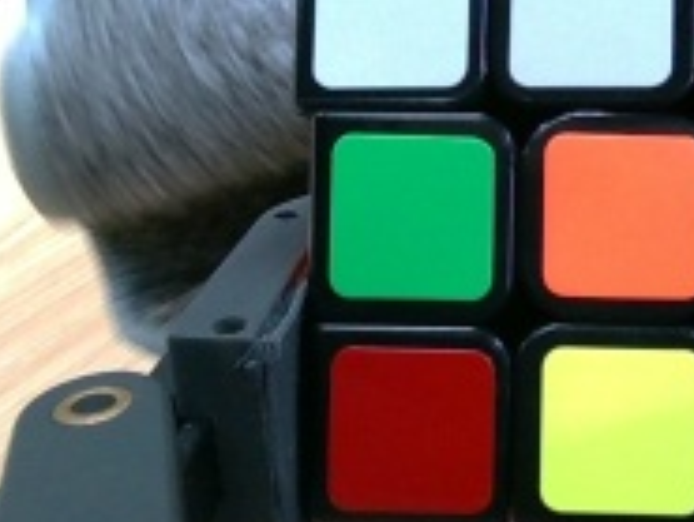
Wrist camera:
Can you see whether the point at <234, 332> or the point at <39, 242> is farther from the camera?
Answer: The point at <39, 242>
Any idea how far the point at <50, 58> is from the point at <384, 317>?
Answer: 9 centimetres
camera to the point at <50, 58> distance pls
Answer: 14 centimetres
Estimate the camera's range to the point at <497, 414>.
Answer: 8 centimetres
